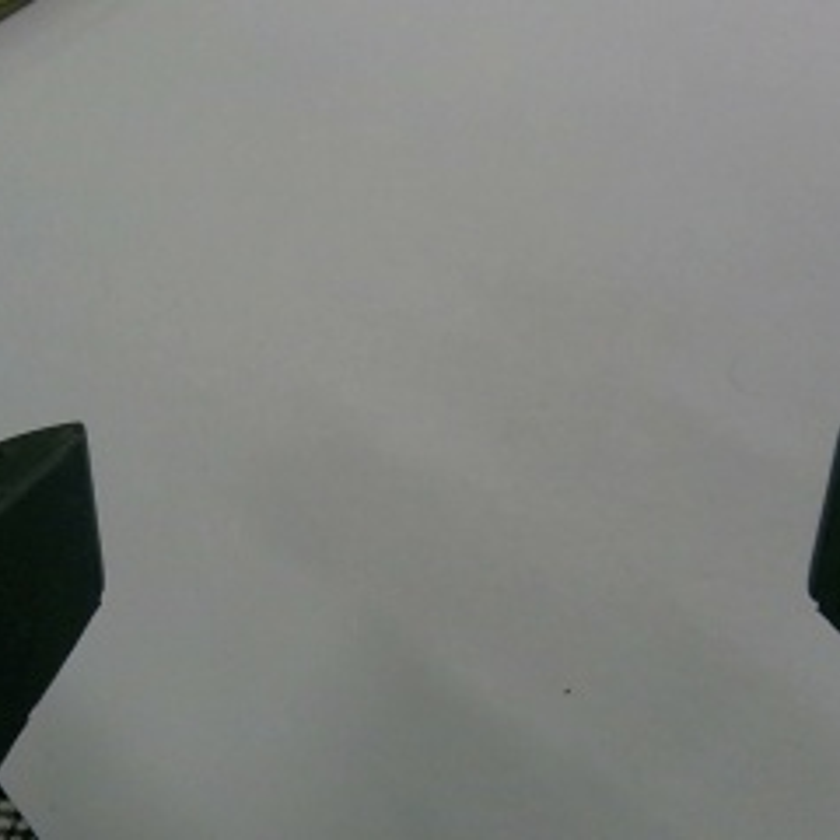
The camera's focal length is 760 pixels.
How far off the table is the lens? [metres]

0.195 m

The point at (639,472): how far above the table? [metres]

0.000 m

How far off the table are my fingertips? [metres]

0.095 m

